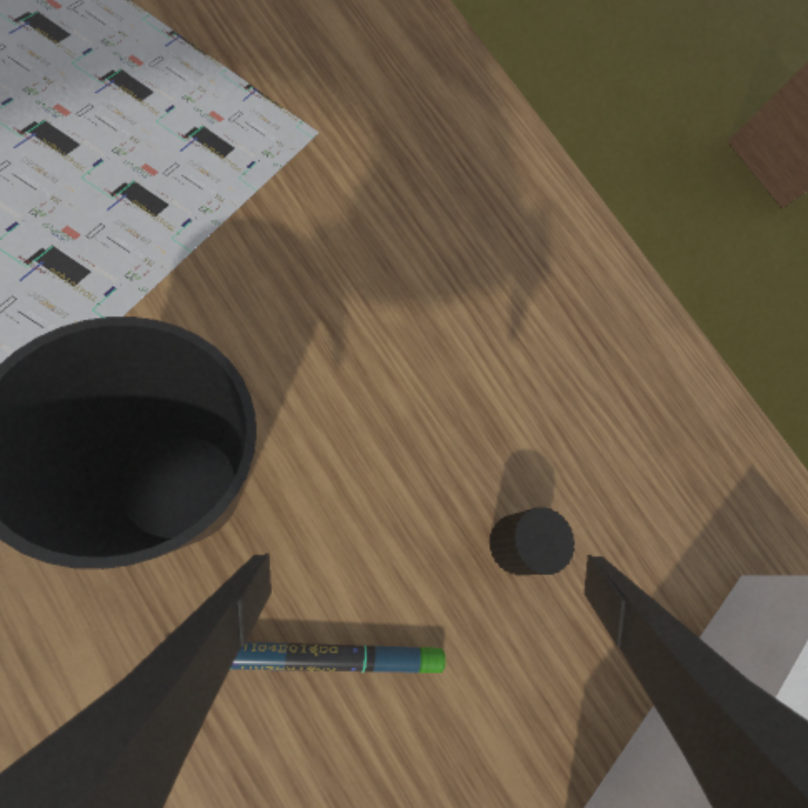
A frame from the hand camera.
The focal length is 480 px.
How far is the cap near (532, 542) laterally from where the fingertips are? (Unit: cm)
Right by 5.0 cm
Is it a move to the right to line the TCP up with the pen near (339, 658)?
No
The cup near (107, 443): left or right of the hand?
Left
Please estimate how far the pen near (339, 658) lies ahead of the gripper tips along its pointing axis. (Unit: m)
0.057 m
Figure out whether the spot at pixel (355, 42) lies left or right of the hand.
Left
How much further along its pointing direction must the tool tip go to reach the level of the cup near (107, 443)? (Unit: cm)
6.4 cm
